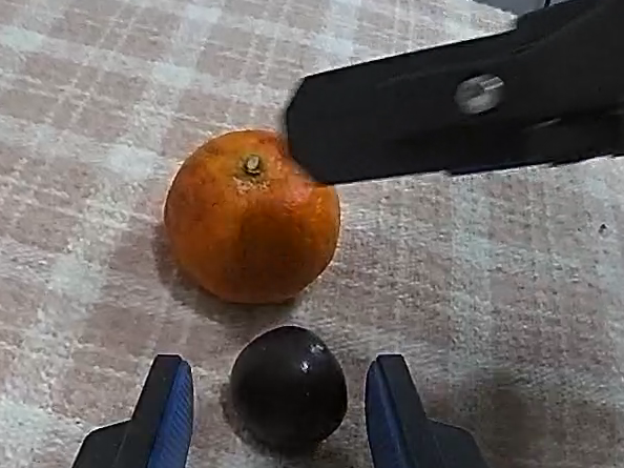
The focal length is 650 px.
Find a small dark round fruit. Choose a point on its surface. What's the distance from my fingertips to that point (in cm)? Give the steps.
Where the fingertips would meet: at (278, 376), depth ≈ 13.1 cm
Small dark round fruit: at (289, 393), depth ≈ 11.6 cm
Ahead = object depth - fingertip depth = 11.6 - 13.1 = -1.5 cm
Right of the fingertips ≈ 0.2 cm
Down from the fingertips ≈ -0.1 cm
Total distance = √(ahead² + right² + down²) = √((-1.5)² + 0.2² + (-0.1)²) = 1.5 cm
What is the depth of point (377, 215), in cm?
17.7
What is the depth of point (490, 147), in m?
0.08
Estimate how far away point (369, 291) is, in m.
0.16
